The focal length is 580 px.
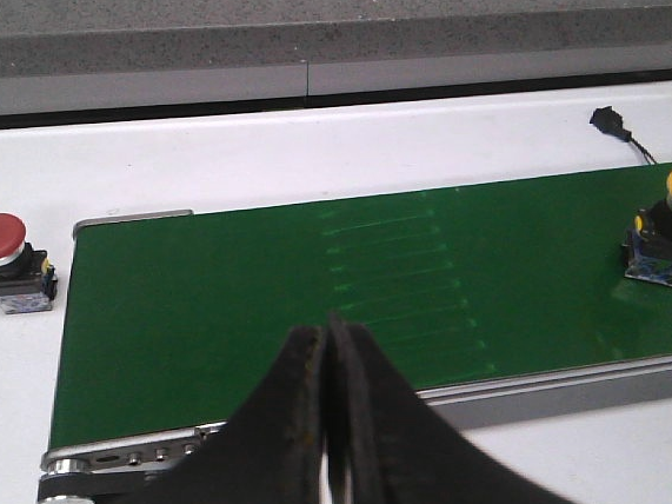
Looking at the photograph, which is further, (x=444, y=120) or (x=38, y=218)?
(x=444, y=120)

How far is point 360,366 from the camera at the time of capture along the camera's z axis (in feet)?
0.33

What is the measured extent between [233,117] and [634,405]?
0.41 m

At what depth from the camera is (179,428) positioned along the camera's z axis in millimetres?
307

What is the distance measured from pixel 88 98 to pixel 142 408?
340 millimetres

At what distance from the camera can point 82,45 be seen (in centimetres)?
47.9

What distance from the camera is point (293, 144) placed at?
1.771 feet

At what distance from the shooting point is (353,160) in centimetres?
53.0

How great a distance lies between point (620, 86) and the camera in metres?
0.61

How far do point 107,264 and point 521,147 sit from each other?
38.3cm

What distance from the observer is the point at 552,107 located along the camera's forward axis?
585 mm

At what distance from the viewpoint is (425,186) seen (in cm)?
51.4

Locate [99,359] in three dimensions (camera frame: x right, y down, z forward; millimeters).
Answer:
(-134, 61, 329)

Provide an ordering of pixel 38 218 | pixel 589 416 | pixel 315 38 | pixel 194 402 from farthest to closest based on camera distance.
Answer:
pixel 315 38, pixel 38 218, pixel 589 416, pixel 194 402

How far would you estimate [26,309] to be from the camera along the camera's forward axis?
41.9 centimetres

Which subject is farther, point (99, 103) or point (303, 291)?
point (99, 103)

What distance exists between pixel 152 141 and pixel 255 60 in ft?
0.40

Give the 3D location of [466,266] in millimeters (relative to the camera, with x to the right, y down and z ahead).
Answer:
(85, 9, 379)

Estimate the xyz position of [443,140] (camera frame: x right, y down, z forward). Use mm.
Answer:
(102, -106, 551)

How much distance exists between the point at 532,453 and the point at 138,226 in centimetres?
29.6

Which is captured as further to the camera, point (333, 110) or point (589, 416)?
point (333, 110)

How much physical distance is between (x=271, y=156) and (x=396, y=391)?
18.00 inches

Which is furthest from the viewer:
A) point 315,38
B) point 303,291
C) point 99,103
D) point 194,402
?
point 99,103
